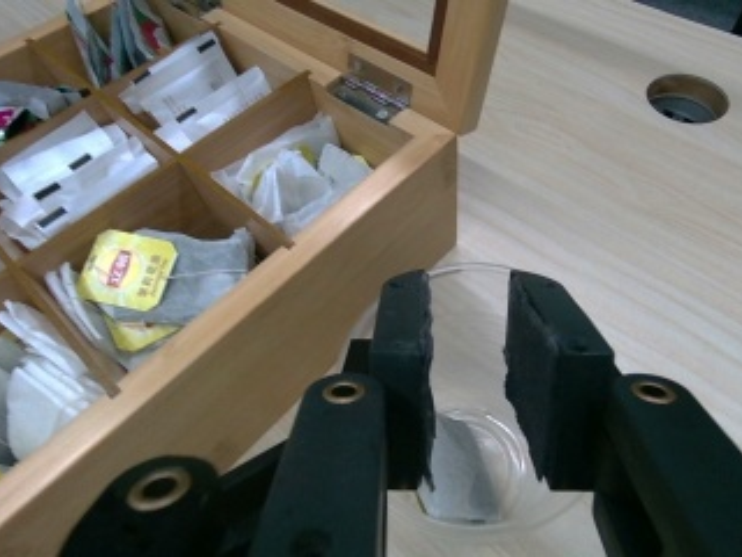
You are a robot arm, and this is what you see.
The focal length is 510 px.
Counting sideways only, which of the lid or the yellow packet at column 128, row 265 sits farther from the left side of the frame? the lid
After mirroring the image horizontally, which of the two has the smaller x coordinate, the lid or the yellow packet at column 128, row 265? the lid
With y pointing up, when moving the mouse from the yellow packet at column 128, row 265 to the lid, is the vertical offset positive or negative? positive
